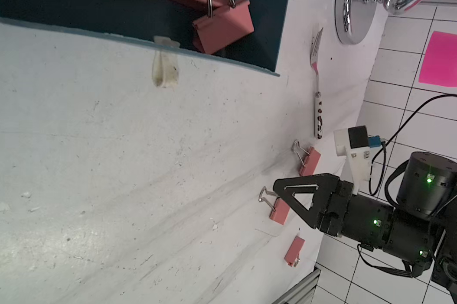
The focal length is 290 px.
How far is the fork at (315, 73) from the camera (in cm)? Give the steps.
Real size ≈ 16.4 cm
Opposite edges: (315, 136), (316, 33)
Size in pixels = √((316 - 315)² + (136 - 33)²) = 103 px
Depth = focal length · real size / size in pixels = 290 · 16.4 / 103 = 46.2 cm
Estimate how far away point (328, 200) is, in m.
0.357
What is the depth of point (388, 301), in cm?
75.2
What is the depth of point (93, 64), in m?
0.187
